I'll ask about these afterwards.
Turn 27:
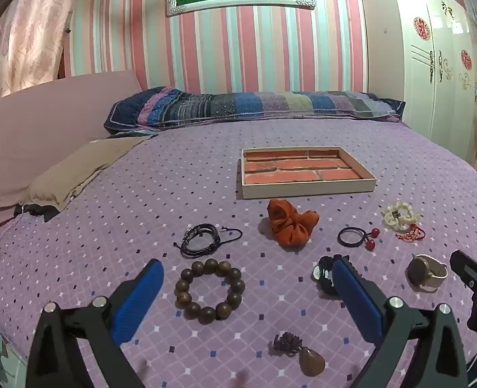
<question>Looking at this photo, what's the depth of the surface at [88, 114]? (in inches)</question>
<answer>Around 39.6 inches</answer>
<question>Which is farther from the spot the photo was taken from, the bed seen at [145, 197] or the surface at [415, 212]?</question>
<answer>The bed seen at [145, 197]</answer>
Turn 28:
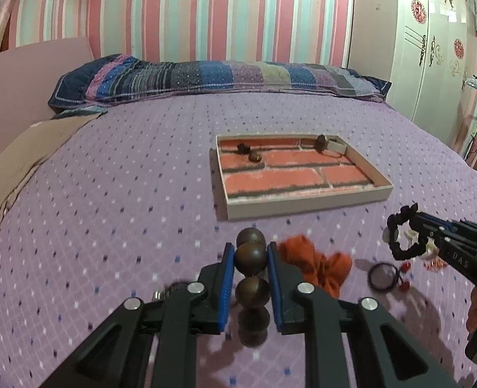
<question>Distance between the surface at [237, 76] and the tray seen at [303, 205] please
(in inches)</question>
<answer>Around 36.7 inches</answer>
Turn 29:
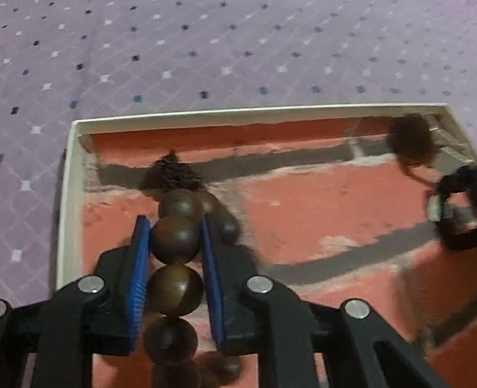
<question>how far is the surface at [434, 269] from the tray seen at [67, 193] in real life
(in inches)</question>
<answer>Around 9.9 inches</answer>
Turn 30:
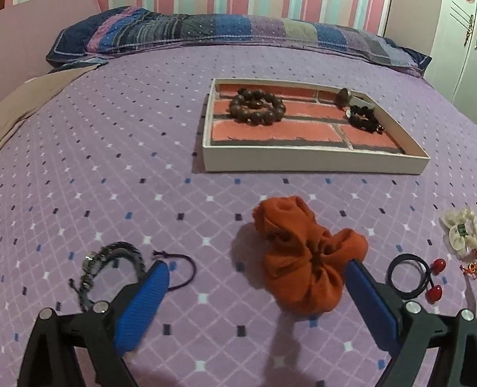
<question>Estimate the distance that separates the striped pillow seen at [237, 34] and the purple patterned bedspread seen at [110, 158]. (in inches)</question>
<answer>Around 35.1 inches</answer>
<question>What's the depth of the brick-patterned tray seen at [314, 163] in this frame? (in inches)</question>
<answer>Around 9.7 inches</answer>
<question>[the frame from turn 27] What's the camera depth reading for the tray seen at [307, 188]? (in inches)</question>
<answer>Around 17.0 inches</answer>
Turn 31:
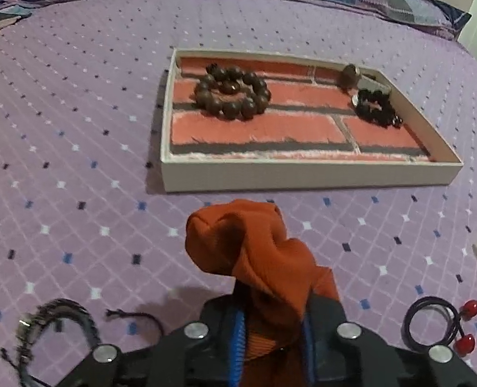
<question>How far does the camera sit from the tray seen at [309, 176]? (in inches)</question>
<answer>Around 10.2 inches</answer>
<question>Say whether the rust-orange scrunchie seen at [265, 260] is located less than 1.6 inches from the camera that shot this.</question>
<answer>No</answer>
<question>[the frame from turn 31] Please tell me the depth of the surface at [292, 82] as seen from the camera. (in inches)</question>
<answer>Around 16.4 inches</answer>
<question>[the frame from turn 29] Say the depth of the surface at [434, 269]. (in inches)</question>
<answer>Around 8.2 inches</answer>
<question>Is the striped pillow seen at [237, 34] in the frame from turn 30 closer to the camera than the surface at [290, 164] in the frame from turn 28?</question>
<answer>No</answer>
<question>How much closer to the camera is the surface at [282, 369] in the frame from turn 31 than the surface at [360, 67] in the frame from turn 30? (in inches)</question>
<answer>27.1 inches</answer>
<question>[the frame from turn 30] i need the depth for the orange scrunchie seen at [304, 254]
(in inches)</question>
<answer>Around 5.3 inches</answer>
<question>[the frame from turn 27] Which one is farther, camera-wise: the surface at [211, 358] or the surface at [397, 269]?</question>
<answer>The surface at [397, 269]</answer>
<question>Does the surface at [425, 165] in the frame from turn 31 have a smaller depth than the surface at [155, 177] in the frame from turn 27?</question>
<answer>Yes</answer>
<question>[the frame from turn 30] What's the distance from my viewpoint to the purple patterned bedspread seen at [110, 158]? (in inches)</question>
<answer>Around 10.5 inches</answer>
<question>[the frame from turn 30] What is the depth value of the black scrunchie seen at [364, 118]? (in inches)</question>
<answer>Around 14.5 inches</answer>
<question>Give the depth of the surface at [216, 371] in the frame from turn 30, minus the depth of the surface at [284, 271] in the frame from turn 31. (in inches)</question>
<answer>1.2 inches</answer>
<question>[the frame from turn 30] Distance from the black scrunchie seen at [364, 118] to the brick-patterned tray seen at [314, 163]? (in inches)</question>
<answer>Around 9.0 inches</answer>
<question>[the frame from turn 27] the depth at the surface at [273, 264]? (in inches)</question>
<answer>Around 11.3 inches</answer>
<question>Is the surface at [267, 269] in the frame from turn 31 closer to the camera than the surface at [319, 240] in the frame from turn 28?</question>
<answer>Yes</answer>
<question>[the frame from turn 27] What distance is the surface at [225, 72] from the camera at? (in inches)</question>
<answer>Around 64.2 inches</answer>
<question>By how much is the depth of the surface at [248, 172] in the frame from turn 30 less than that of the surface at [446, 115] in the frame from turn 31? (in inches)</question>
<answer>7.6 inches</answer>
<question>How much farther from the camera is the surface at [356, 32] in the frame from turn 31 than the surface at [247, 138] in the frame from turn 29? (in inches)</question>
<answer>19.7 inches</answer>
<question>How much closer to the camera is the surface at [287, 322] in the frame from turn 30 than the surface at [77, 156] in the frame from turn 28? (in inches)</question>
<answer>13.5 inches</answer>
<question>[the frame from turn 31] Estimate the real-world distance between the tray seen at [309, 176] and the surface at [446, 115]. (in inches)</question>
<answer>Around 15.3 inches</answer>
